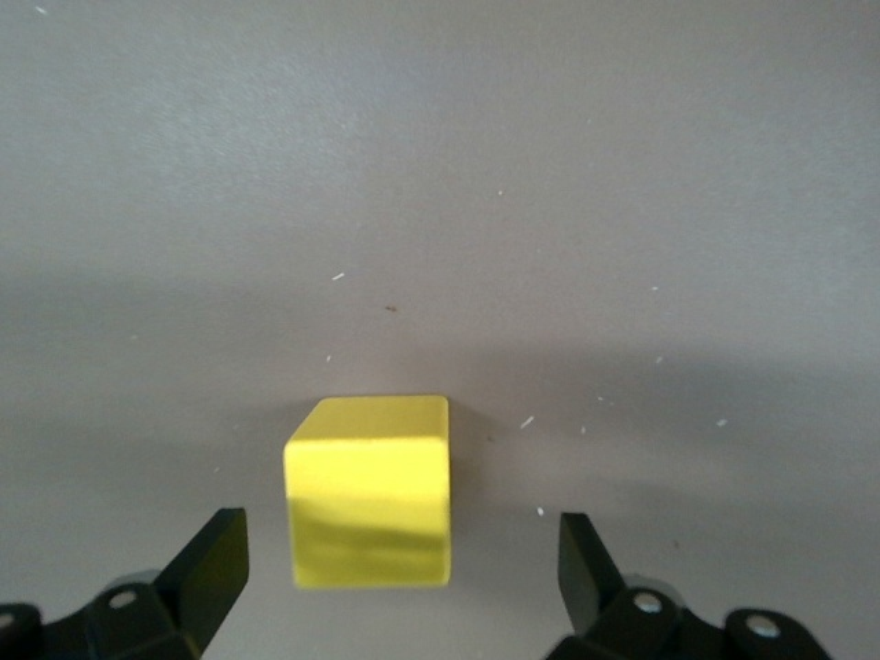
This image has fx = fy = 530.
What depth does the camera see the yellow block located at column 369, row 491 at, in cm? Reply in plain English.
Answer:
The camera is separated from the yellow block located at column 369, row 491 by 15.8cm.
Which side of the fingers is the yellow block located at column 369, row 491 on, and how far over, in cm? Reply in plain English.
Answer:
The left-right offset of the yellow block located at column 369, row 491 with respect to the end effector is 1.1cm to the left.
